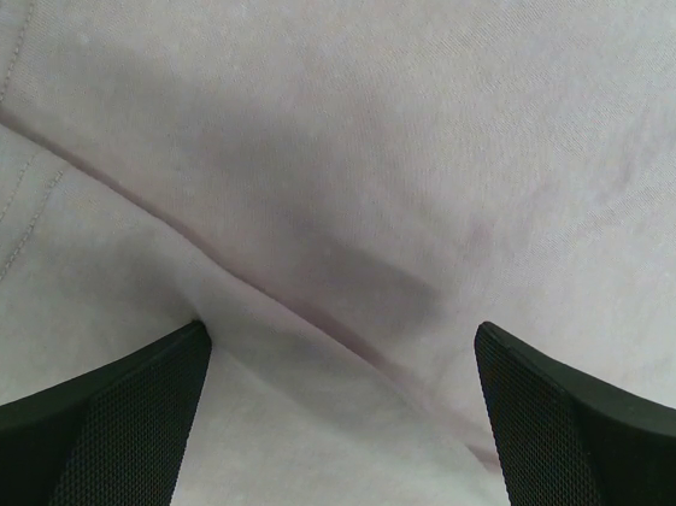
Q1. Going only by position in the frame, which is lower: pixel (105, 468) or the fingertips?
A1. pixel (105, 468)

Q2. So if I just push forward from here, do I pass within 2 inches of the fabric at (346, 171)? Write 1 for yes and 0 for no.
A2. 1

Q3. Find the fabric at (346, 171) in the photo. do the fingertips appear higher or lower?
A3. lower

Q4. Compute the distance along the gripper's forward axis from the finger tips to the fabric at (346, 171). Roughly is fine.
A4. 4 centimetres

